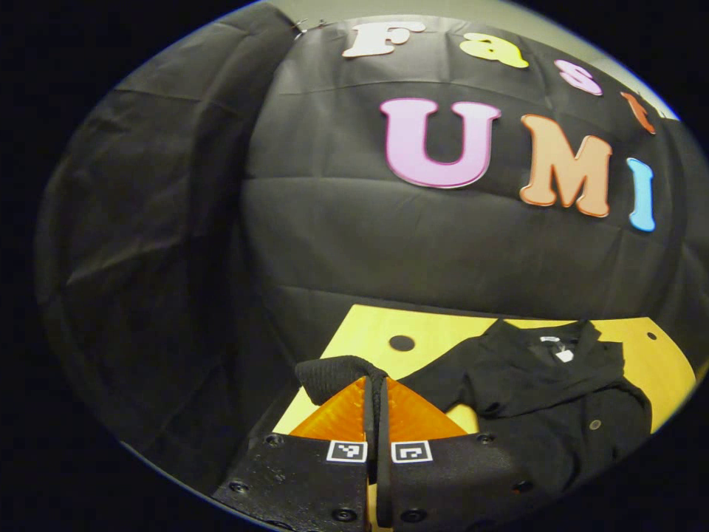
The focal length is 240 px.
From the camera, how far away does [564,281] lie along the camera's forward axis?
482mm

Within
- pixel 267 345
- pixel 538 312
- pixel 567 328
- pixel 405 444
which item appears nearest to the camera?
pixel 405 444

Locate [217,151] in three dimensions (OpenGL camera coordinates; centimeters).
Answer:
(-37.3, 34.2, -47.4)

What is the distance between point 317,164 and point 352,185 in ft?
0.415

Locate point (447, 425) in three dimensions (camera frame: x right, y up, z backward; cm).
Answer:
(3.8, -8.0, -7.4)

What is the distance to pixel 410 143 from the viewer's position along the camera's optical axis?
51.6 centimetres

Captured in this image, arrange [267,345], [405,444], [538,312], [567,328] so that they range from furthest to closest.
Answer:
[267,345] > [538,312] > [567,328] > [405,444]

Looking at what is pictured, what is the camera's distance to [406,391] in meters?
0.115

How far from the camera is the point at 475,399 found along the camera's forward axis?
25.6cm

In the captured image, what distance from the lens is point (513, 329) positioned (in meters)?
0.404

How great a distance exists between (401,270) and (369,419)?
547 mm

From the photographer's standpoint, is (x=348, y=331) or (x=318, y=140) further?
(x=318, y=140)

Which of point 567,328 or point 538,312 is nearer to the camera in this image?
point 567,328

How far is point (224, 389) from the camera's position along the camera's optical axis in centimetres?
52.6

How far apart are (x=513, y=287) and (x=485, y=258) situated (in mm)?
135

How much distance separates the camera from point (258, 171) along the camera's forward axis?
24.66 inches

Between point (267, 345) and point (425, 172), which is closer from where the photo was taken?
point (425, 172)

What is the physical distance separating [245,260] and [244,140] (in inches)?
16.92

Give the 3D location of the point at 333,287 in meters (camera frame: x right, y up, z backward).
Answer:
(-0.062, -0.071, -0.674)

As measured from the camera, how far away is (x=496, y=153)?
44.7 cm

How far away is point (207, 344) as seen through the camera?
0.495m

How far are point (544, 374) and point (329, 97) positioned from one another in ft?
3.118

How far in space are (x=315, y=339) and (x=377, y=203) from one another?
0.533m
